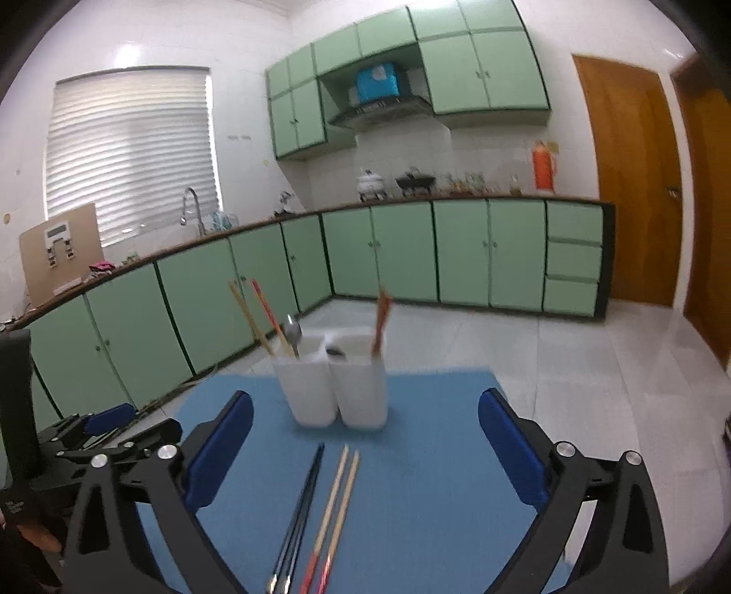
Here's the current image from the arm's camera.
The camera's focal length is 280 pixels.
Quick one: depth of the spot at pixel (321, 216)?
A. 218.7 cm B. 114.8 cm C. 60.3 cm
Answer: A
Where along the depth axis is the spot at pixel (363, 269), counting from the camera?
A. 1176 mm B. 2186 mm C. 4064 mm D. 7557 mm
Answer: B
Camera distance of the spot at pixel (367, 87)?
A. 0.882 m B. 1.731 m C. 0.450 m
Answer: B
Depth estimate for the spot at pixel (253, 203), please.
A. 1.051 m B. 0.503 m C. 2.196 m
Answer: C
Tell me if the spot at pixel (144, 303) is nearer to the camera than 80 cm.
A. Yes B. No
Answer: B
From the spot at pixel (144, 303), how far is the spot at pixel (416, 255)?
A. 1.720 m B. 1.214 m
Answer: A
